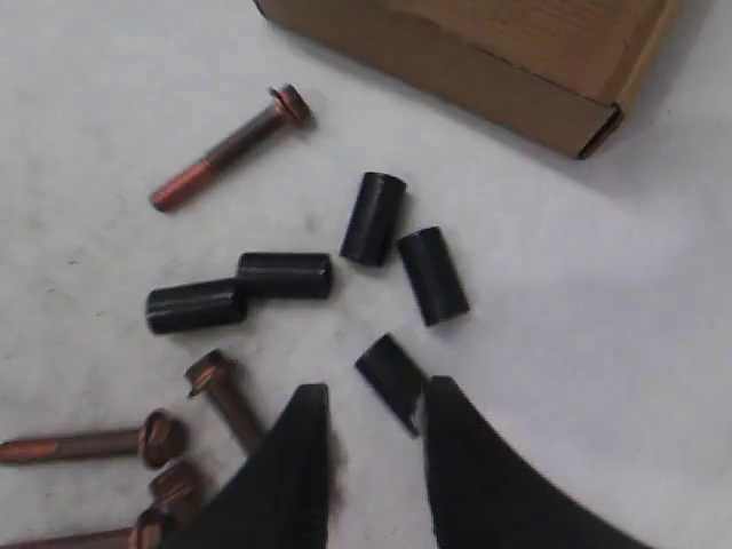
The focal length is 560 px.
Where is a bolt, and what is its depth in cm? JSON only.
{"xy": [229, 148], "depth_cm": 20.8}
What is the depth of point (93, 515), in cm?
20.4
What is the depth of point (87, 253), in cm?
22.0
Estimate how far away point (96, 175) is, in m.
0.225
